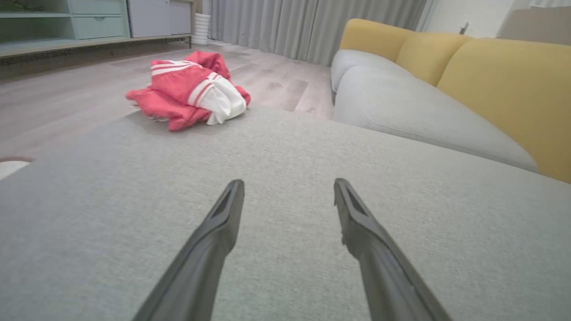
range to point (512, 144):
65.0 cm
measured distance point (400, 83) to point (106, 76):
175.7 cm
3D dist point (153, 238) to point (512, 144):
92.1 cm
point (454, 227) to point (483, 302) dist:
7.7 cm
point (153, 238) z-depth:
17.8 cm
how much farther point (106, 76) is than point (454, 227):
124.1 cm
